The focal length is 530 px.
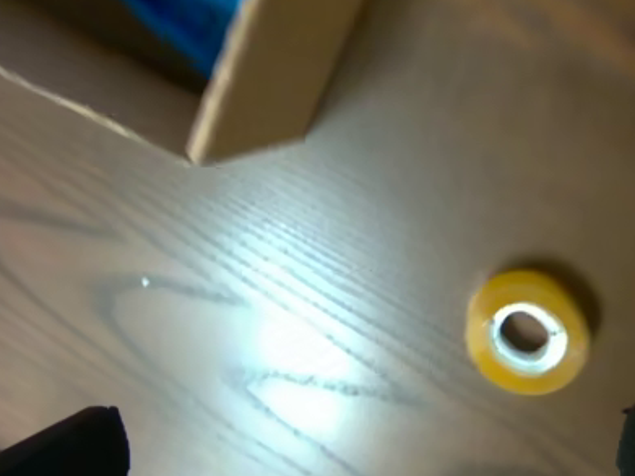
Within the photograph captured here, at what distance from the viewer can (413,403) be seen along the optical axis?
11.08 inches

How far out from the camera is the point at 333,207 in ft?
0.876

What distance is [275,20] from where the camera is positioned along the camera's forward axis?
0.164 meters

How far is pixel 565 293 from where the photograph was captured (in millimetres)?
238

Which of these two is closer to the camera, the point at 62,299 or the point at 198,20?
the point at 198,20

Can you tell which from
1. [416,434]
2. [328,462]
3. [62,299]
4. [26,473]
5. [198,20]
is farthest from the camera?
[62,299]

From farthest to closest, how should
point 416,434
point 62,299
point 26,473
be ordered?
point 62,299 > point 416,434 > point 26,473

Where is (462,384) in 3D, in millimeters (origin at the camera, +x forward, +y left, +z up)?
(270, -77, -77)

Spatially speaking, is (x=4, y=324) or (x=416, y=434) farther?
(x=4, y=324)

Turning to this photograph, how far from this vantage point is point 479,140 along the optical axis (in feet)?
0.779

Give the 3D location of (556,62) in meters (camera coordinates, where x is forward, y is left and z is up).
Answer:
(0.220, -0.103, 0.076)

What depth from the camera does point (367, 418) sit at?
29.2 cm

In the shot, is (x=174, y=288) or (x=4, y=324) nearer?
(x=174, y=288)

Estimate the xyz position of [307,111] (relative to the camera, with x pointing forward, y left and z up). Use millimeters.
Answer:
(235, 4, 56)

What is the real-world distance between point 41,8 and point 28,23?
39 millimetres

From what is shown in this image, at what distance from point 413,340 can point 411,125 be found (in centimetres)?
11.0

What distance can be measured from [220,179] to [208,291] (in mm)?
65

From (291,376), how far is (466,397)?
98 millimetres

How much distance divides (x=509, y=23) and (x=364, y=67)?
0.066 m

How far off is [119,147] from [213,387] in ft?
0.482

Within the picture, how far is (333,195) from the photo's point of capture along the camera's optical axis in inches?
10.45

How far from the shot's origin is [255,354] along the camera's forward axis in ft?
0.996

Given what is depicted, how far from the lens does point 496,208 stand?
0.795 feet
